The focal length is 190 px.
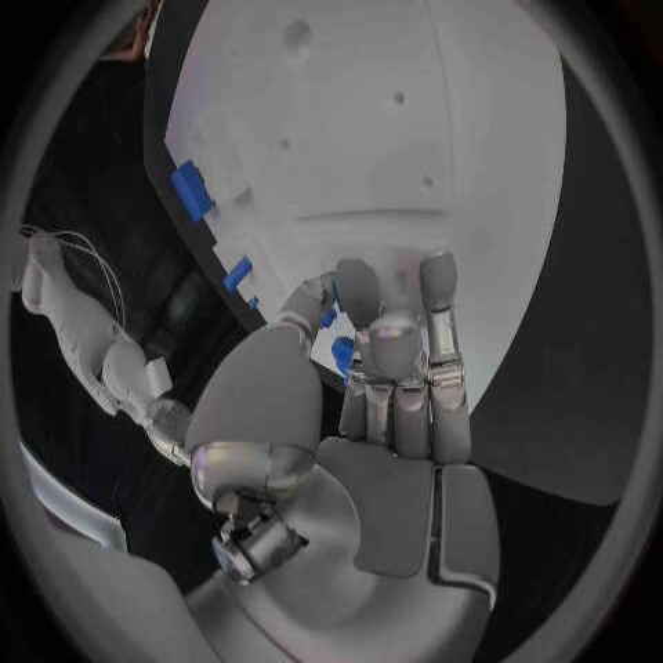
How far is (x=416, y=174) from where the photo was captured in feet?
0.21

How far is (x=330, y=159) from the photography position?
82mm

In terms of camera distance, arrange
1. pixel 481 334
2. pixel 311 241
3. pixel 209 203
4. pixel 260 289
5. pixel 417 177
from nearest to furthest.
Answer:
pixel 417 177, pixel 481 334, pixel 311 241, pixel 209 203, pixel 260 289

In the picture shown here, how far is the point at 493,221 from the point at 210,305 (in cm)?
102.9

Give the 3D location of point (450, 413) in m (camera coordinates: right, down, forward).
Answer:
(0.055, 0.031, 0.075)

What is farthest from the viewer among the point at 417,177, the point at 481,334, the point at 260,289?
the point at 260,289

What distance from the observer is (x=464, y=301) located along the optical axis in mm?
95

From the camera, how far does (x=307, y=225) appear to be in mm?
131

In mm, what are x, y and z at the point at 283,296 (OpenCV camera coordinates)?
(-63, -35, 229)

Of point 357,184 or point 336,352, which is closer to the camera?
point 357,184

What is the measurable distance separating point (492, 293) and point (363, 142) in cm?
9.1

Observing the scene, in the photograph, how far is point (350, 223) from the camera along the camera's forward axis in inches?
4.30

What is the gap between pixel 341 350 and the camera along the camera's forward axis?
0.21 m

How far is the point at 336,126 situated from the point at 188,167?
0.20m

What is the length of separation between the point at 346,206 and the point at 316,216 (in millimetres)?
31

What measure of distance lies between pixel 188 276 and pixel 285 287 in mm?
783

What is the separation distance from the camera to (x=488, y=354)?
10.6 centimetres

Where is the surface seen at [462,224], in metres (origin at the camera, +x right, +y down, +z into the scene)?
(0.061, -0.041, 0.072)

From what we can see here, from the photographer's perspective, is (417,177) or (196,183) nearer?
(417,177)

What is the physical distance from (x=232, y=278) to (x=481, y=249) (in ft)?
0.72

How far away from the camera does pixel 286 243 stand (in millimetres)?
160

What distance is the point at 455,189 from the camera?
64 millimetres

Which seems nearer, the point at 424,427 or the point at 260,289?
the point at 424,427
